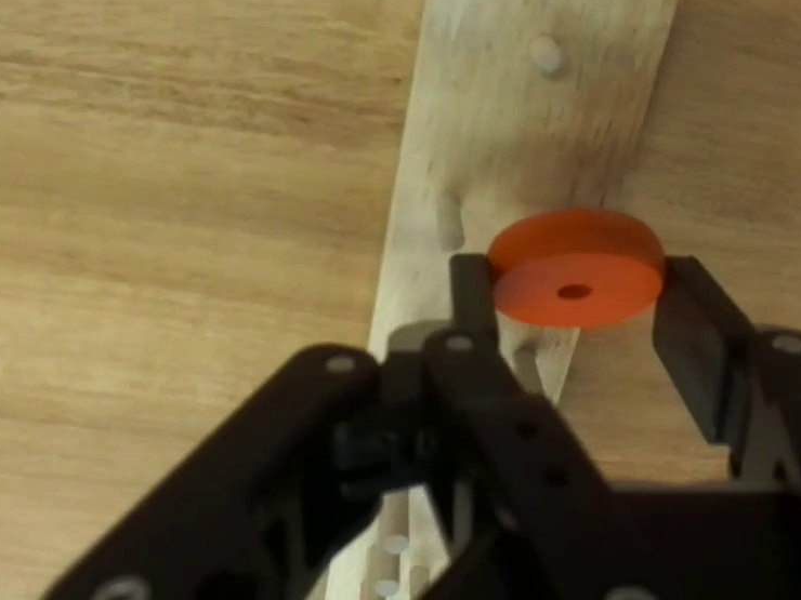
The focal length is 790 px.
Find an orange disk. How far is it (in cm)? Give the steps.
Location: (577, 261)
Edges: (491, 268), (664, 268)
Apparent span = 664 − 491 = 173 px
Real span ≈ 3.4 cm
Distance = focal length × real span ÷ apparent span = 790 × 3.4 ÷ 173 = 15.5 cm
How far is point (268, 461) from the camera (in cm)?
9.6
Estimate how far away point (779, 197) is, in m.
0.206
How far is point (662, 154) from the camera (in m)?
0.199
